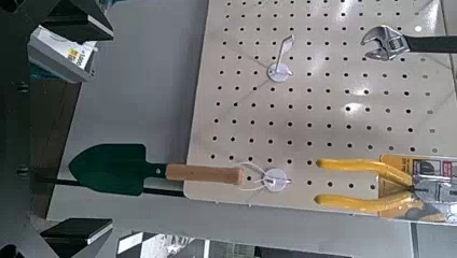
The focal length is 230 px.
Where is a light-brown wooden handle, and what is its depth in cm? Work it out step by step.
Location: (180, 172)
Opposite edges: (166, 172), (242, 176)
Size in the image = √((242 − 166)² + (176 − 172)²) = 76 px
Actual size ≈ 8.8 cm
Depth = focal length × actual size ÷ size in the image = 230 × 8.8 ÷ 76 = 26.6 cm
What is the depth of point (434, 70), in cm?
35.7
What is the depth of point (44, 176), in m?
0.410
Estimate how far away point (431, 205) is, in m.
0.243
